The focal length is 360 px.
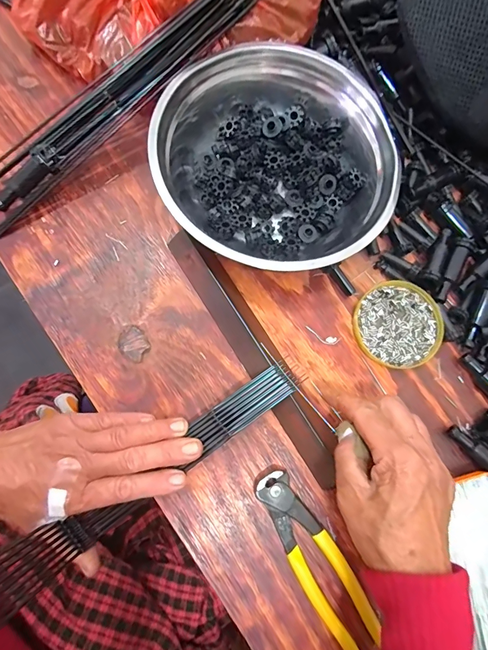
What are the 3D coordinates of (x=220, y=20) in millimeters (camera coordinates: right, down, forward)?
(-21, -278, 327)

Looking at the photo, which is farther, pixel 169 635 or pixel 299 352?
pixel 169 635

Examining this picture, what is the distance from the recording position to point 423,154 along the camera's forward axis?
0.39m

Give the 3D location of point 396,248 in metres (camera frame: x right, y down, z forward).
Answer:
(0.153, -0.077, 0.360)

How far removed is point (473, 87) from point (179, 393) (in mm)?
396

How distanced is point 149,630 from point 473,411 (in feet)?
1.30

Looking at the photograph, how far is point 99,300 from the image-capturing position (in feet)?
1.11

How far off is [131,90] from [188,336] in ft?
0.76

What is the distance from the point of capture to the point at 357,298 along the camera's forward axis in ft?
1.16

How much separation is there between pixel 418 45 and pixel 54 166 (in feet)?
1.16

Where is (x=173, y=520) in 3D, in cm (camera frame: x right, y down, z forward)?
(-5.9, 16.3, 30.0)

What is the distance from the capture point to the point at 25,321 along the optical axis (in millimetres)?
1058

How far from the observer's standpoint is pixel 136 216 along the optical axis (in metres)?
0.36

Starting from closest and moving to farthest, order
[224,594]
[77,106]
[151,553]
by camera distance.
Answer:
1. [224,594]
2. [77,106]
3. [151,553]

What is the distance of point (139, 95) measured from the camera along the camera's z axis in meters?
0.33

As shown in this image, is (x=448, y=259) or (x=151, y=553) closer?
(x=448, y=259)

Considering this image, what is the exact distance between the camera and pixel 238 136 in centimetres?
35.7

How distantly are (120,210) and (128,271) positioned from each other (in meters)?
0.07

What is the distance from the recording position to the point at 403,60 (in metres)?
0.39

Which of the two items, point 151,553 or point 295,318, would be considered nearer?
point 295,318

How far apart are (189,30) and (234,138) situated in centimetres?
9.4

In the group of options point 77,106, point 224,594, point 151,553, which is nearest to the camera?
point 224,594

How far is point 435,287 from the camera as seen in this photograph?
0.35 m
